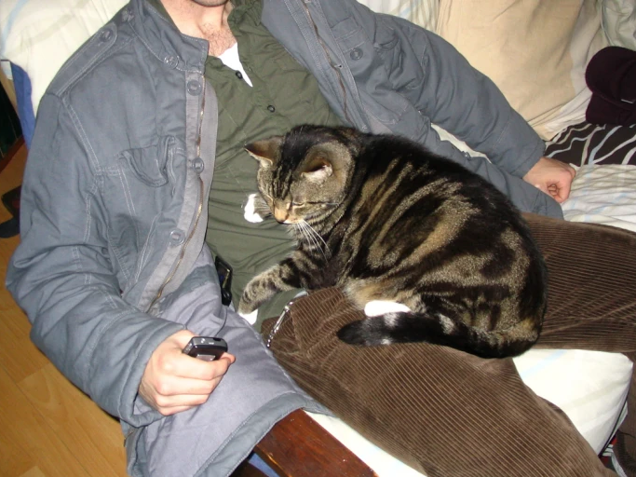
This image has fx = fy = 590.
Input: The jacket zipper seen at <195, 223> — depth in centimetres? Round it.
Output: 92 centimeters.
